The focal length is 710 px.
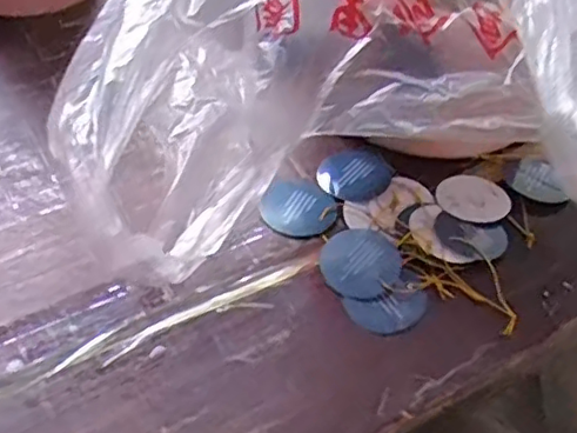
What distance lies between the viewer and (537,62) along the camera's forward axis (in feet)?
0.856

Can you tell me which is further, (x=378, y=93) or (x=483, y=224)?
(x=483, y=224)

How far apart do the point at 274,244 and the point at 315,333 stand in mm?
71

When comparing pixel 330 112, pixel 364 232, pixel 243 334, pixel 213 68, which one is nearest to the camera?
pixel 330 112

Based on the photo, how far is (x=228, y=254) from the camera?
46.2 cm

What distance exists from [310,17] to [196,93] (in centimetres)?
6.6

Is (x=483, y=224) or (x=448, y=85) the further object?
(x=483, y=224)

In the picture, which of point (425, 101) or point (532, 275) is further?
point (532, 275)

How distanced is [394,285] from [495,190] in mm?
117

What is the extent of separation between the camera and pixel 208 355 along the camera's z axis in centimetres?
41.6

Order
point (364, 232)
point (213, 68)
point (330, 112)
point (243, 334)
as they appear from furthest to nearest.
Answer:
point (364, 232)
point (243, 334)
point (213, 68)
point (330, 112)

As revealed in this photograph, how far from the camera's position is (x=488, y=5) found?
1.175 feet

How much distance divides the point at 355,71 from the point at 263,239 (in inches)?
6.71

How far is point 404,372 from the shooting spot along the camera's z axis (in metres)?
0.418

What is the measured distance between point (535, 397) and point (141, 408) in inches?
14.79

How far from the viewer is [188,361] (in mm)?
413

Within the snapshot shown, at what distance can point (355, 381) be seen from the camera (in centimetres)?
41.6

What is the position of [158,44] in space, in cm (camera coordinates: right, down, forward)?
(-5.0, -6.6, 27.2)

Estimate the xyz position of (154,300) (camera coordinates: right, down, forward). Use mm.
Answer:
(-82, 52, 438)

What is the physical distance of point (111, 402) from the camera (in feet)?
1.293

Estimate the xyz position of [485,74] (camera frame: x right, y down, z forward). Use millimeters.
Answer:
(96, -69, 343)

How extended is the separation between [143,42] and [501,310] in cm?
29.1

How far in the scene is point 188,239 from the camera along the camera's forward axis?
0.284m
